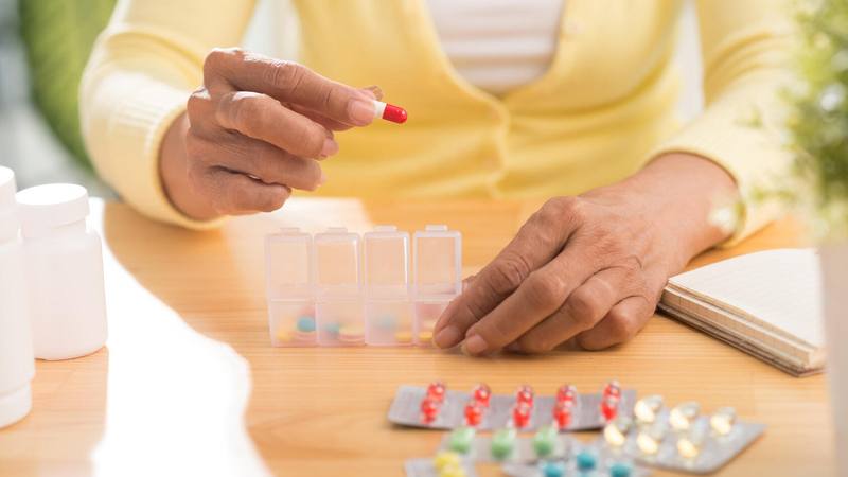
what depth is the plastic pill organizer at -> 80.8cm.
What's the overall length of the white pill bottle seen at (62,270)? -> 7.8cm.
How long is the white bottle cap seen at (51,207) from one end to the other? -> 3.1cm.
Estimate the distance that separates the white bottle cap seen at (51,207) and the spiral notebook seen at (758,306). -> 32.1cm.
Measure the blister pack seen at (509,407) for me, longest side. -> 10.1cm.
